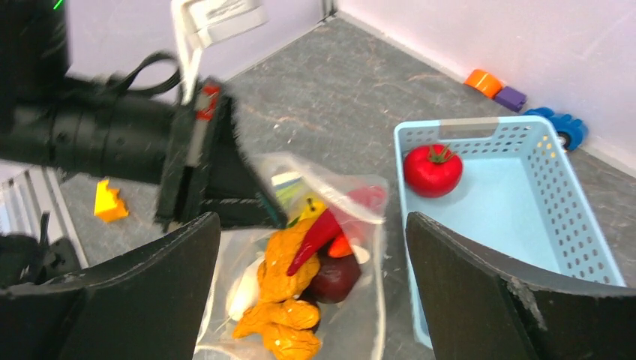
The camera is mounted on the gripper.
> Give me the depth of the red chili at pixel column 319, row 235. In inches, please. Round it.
12
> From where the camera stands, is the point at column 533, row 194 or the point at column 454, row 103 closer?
point at column 533, row 194
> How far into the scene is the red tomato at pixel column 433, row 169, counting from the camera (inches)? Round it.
17
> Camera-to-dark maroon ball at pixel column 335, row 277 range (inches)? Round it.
12
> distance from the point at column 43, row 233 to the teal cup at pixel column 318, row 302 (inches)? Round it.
not in this picture
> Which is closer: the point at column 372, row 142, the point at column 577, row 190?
point at column 577, row 190
